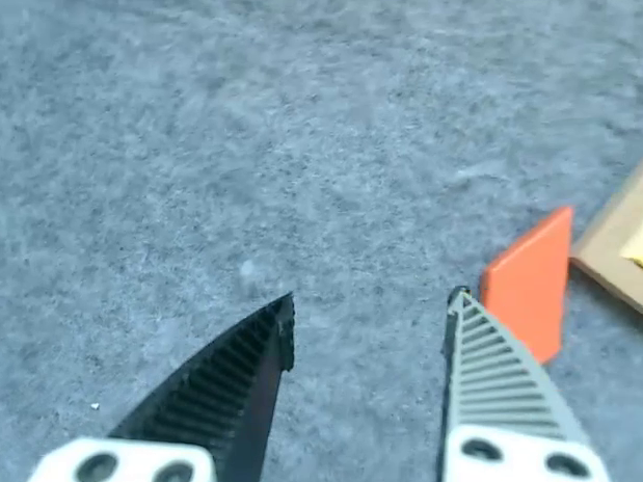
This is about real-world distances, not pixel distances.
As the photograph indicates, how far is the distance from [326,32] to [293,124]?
0.116ft

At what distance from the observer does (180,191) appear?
17.0 cm

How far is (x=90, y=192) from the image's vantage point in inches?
6.77

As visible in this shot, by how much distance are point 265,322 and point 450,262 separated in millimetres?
76

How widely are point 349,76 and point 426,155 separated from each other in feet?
0.130

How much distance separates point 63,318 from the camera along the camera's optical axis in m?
0.170

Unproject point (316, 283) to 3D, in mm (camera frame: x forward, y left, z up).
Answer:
(166, 2, -15)

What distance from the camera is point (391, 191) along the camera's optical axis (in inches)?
6.56

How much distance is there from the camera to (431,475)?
0.530 feet

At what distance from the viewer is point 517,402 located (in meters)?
0.087

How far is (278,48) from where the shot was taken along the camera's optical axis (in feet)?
0.561

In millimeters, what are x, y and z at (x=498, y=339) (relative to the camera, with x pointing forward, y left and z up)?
(107, -40, -22)

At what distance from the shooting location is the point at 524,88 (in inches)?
6.55

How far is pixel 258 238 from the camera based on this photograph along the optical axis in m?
0.168

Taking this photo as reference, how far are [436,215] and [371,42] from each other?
67mm

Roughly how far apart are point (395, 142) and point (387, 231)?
3.2cm

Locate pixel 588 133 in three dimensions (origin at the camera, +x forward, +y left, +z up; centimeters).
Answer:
(16.5, -9.3, 3.7)

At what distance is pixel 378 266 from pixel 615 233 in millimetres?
78
